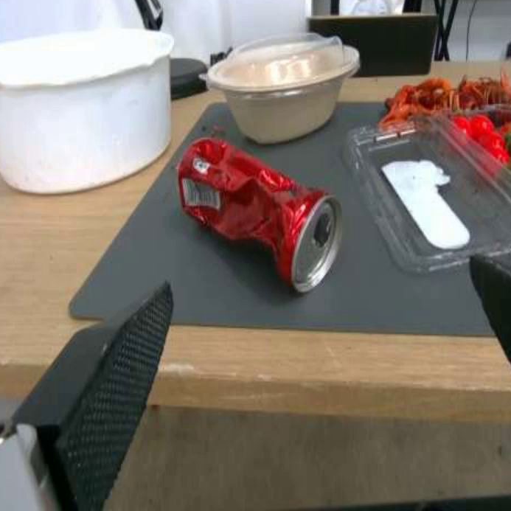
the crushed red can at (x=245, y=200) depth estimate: 25.4 cm
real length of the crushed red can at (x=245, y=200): 13.2 cm
